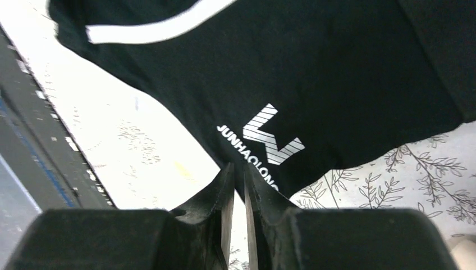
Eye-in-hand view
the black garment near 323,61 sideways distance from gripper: Right: 4.4 centimetres
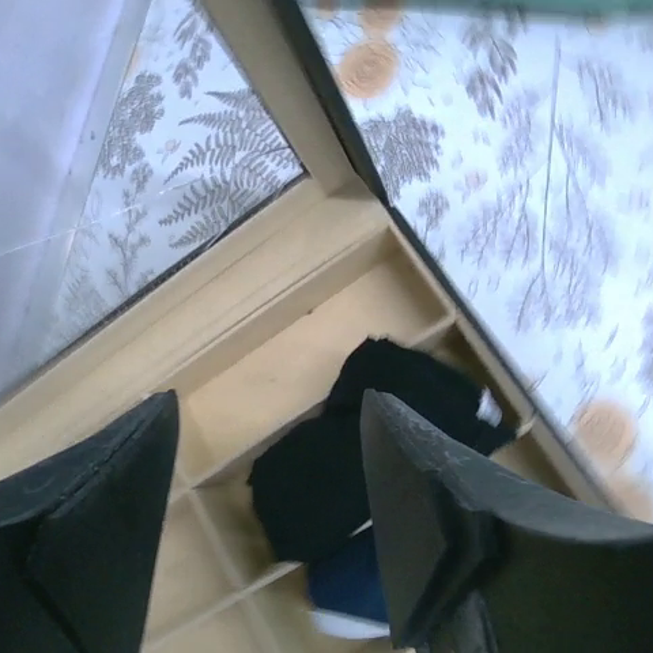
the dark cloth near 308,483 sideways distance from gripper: Right: 1.9 centimetres
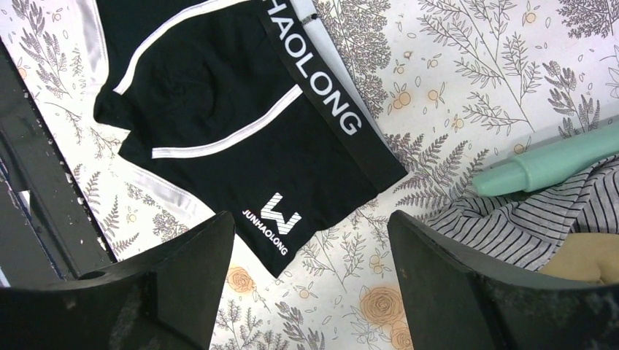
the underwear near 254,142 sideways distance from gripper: Left: 5.2 centimetres
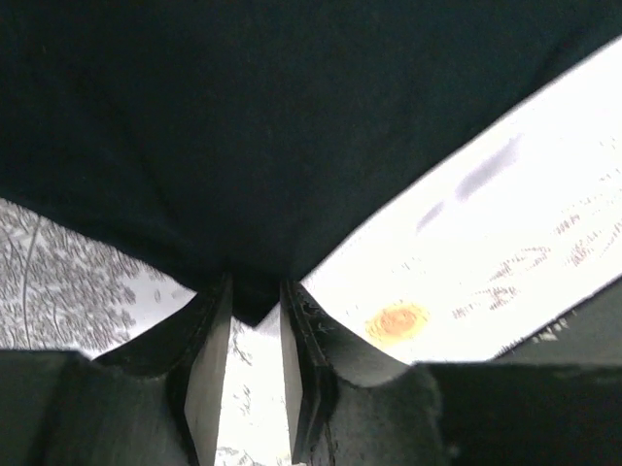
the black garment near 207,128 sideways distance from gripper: Left: 1.3 centimetres
